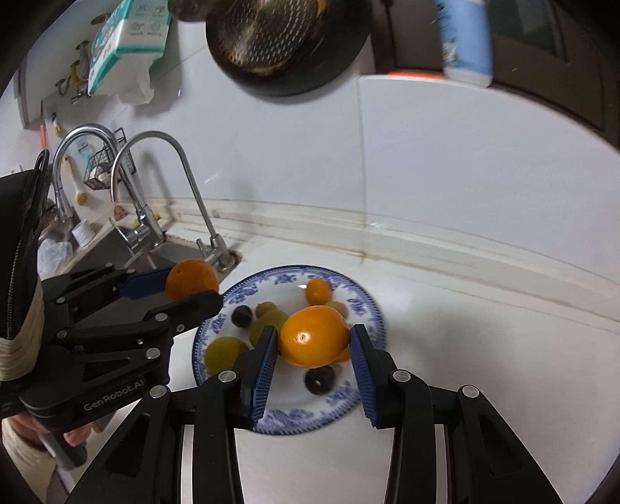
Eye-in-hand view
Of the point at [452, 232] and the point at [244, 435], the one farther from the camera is the point at [452, 232].
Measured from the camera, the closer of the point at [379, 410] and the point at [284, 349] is the point at [379, 410].
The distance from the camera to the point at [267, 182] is 0.359 metres.
